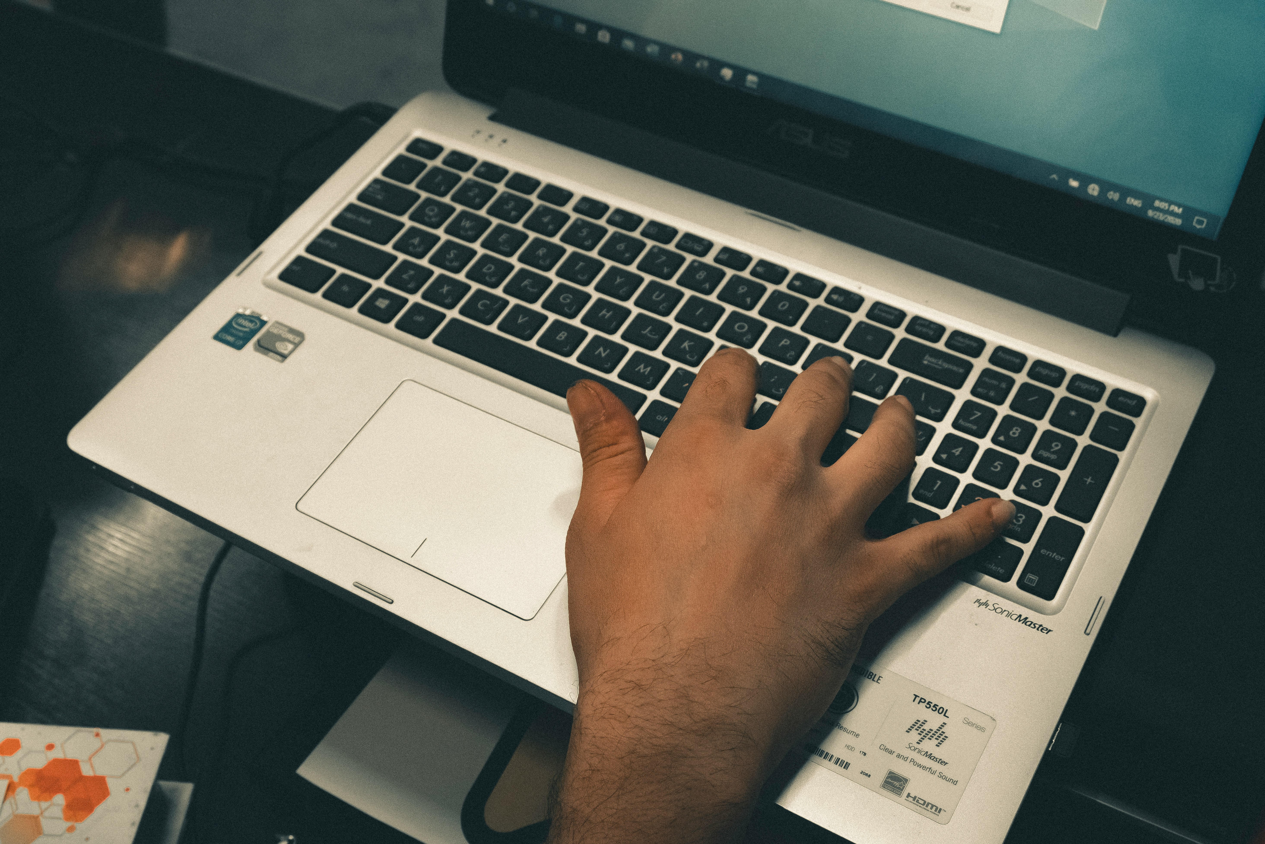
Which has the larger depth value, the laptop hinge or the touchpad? laptop hinge
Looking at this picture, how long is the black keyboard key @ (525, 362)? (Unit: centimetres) 8.7
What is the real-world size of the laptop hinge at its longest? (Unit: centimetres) 28.4
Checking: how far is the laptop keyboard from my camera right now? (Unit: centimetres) 49.2
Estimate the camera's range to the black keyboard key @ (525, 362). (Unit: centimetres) 47.9
